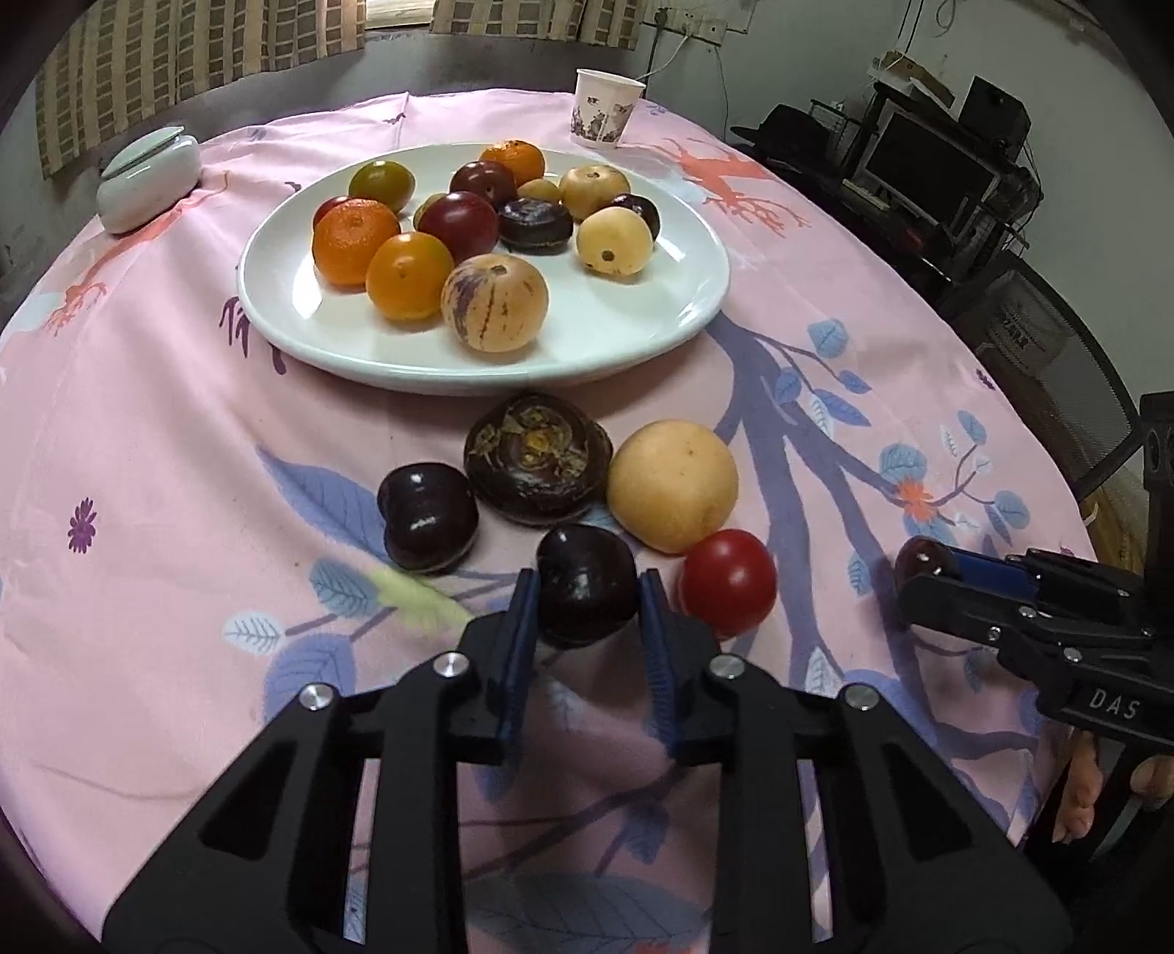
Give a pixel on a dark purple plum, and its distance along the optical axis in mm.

(588, 584), 111 mm

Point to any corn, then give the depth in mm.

I don't see the corn anywhere in the frame.

